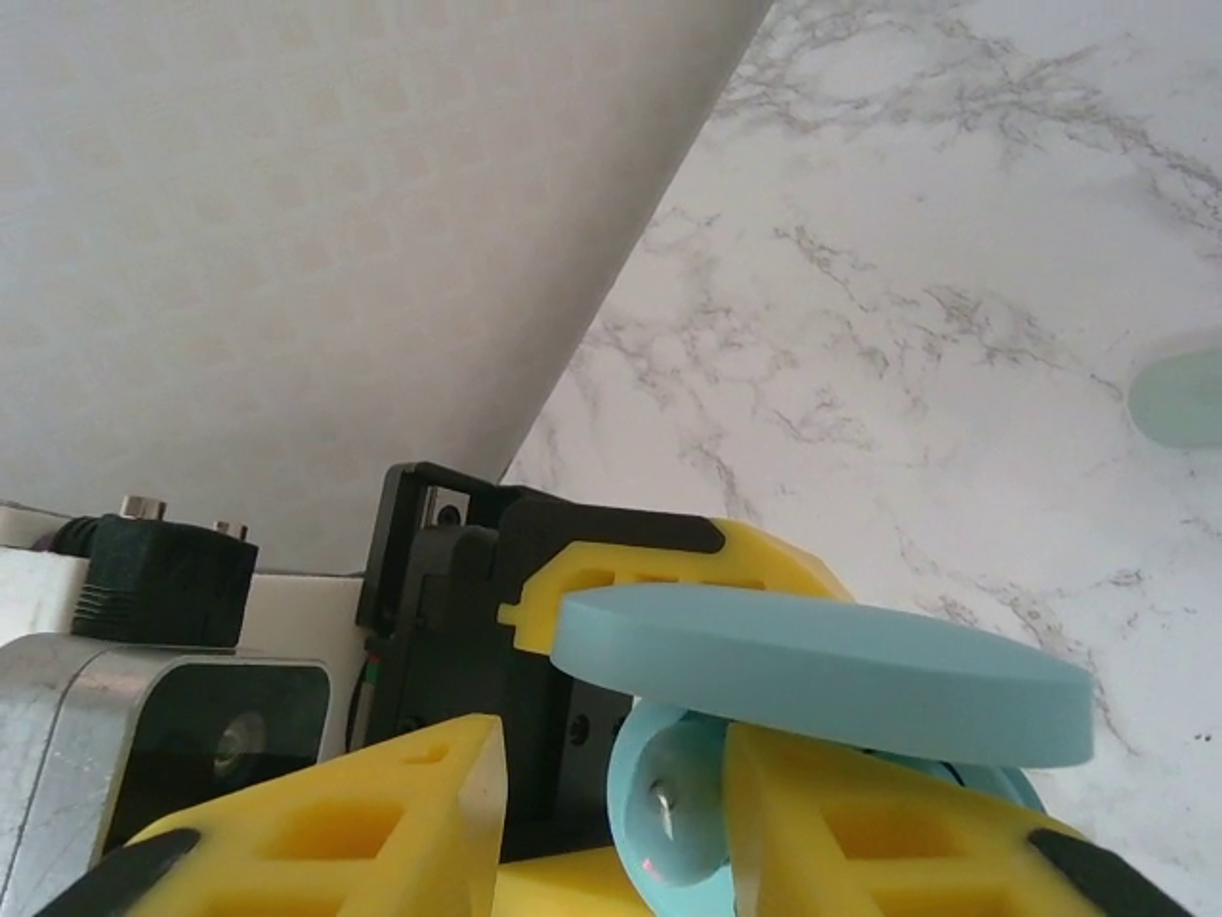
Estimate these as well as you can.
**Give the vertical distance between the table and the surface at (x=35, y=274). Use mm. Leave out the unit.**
379

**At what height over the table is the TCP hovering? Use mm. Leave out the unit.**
348

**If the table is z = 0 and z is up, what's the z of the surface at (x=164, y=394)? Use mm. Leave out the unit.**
280

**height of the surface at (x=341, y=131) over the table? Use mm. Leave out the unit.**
246

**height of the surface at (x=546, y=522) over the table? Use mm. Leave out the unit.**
339

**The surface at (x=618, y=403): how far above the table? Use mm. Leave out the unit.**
0

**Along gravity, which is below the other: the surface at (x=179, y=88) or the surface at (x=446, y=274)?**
surface at (x=446, y=274)

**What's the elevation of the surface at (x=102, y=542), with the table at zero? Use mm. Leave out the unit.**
398

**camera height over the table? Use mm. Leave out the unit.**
422

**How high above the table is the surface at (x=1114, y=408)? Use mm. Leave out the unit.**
0

